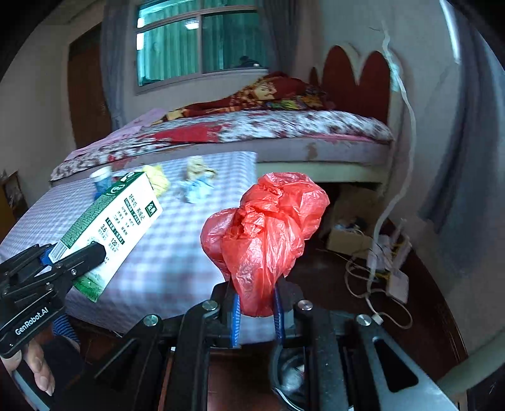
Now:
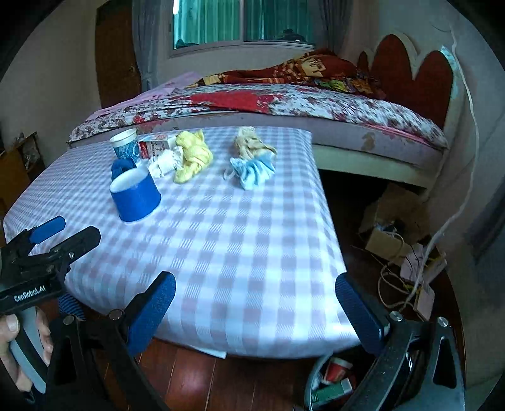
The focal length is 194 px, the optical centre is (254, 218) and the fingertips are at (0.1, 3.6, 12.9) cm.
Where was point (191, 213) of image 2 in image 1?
[150, 226]
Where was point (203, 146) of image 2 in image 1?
[162, 176]
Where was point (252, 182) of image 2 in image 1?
[194, 197]
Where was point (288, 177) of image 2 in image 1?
[225, 190]
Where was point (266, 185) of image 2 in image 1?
[207, 198]
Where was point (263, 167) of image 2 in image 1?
[202, 184]
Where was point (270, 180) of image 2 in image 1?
[210, 194]
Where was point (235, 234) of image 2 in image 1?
[179, 238]
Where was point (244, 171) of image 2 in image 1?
[187, 189]
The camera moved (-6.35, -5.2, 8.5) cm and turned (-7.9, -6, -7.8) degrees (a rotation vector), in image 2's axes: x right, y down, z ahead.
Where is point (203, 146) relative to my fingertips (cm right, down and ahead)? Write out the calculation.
Match in image 1: (162, 176)
Lens distortion: too large to triangulate
Depth: about 31.7 cm
Right of the camera: about -8.9 cm
Down from the camera: about -12.5 cm
Offset = (right, down, depth) - fingertips = (-8.9, -12.5, 31.7) - (0.1, 3.6, 12.9) = (-9.0, -16.1, 18.8) cm
Between the fingers? no
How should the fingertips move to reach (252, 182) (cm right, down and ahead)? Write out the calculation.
Match in image 1: (194, 197)
Lens distortion: small
With the camera's turn undone = (194, 197) rotated by (7.9, 6, 7.8) degrees = (219, 164)
Shift in x = 219 - 252 = -33 px
Pixels from centre = 219 - 254 = -35 px
Depth = (focal length * move right - pixels from centre * move ahead) / shift = (194 * (-6.35) - (-35) * 8.5) / (-33) = (-1231.9 - (-297.5)) / (-33) = -934.4 / (-33) = 28.3 cm
Right of the camera = (x - centre x) * depth / focal length = (252 - 254) * 28.3 / 194 = -0.3 cm
Down from the camera = (y - centre y) * depth / focal length = (182 - 218) * 28.3 / 194 = -5.3 cm
Offset = (right, down, depth) - fingertips = (-0.3, -5.3, 28.3) - (0.1, 3.6, 12.9) = (-0.4, -8.9, 15.4) cm
Between the fingers? no
